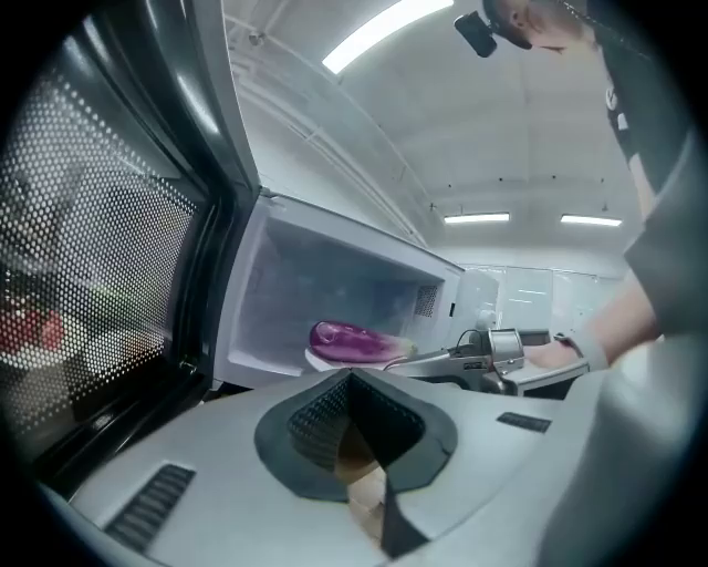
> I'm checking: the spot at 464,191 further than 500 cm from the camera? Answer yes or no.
no
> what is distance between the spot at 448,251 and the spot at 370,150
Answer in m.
2.901 m
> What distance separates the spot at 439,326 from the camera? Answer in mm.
251 mm
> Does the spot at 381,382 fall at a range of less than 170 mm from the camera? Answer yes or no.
yes
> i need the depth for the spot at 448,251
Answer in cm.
377.4 cm
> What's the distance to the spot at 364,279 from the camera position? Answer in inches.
18.8 in
